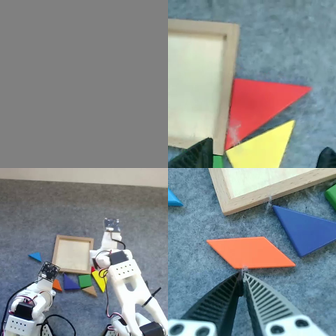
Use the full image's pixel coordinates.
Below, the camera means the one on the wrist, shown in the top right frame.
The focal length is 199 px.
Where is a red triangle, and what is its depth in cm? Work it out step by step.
Pixel: (259, 104)
Edges: (239, 78), (269, 119)
Span in the image = √((269 - 239)² + (119 - 78)²) = 51 px
Physical span ≈ 4.6 cm
Depth = focal length × physical span / span in the image = 199 × 4.6 / 51 = 17.9 cm
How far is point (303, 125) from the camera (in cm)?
18.1
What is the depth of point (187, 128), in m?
0.195
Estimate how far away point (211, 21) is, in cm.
19.3
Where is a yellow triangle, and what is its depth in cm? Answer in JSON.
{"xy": [259, 164], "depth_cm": 18.0}
